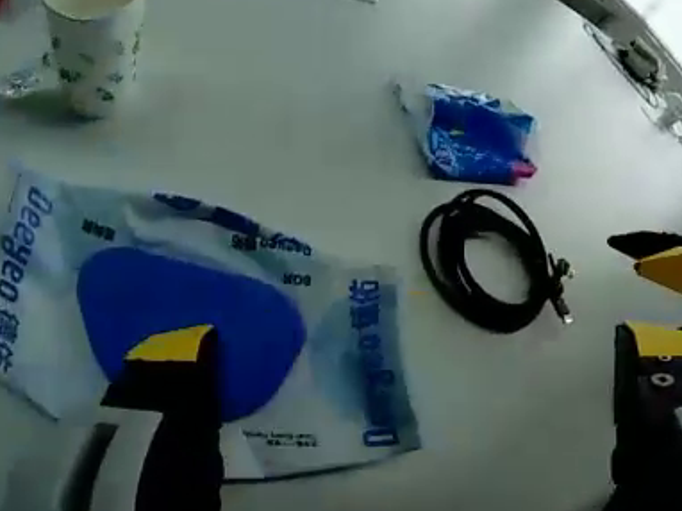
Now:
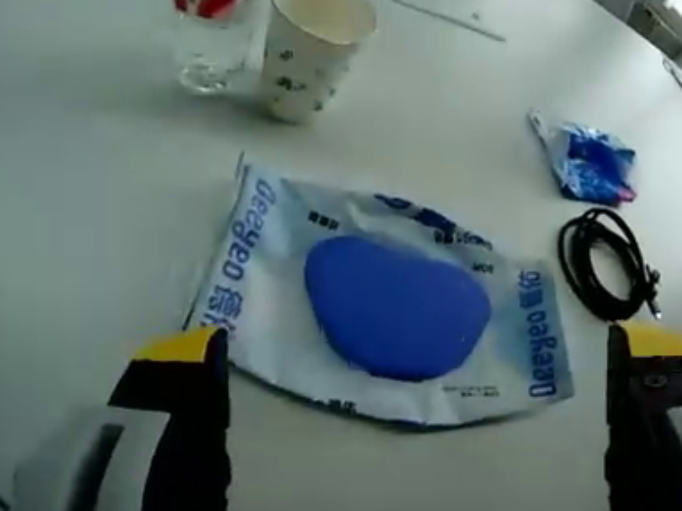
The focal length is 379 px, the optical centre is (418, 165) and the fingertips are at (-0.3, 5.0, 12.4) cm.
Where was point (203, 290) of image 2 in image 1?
out of view
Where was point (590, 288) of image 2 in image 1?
[464, 293]
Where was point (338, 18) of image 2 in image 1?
out of view
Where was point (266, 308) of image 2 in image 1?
[43, 332]
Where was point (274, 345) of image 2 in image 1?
[51, 374]
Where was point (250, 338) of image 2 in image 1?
[27, 367]
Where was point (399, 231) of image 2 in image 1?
[186, 237]
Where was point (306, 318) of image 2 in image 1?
[79, 345]
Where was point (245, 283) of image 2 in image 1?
[20, 304]
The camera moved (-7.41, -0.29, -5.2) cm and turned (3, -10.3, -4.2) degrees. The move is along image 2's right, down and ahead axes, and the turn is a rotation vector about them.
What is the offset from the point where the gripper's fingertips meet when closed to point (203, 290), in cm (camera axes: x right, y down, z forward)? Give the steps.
Match in image 1: out of view, so can't triangulate
Depth by eye: about 14.3 cm
Right of the camera: about -9.6 cm
Down from the camera: about 5.6 cm
From the fingertips = (right, down, depth) - fingertips = (-9.6, 5.6, 14.3) - (-0.3, 5.0, 12.4) = (-9.3, 0.6, 1.9) cm
Between the fingers? no
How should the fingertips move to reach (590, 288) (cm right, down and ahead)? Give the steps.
Match in image 1: (464, 293)
Lens distortion: too large to triangulate
Depth by eye: about 26.5 cm
Right of the camera: about 13.6 cm
Down from the camera: about 9.7 cm
From the fingertips = (right, down, depth) - fingertips = (13.6, 9.7, 26.5) - (-0.3, 5.0, 12.4) = (13.9, 4.7, 14.1) cm
Between the fingers? no
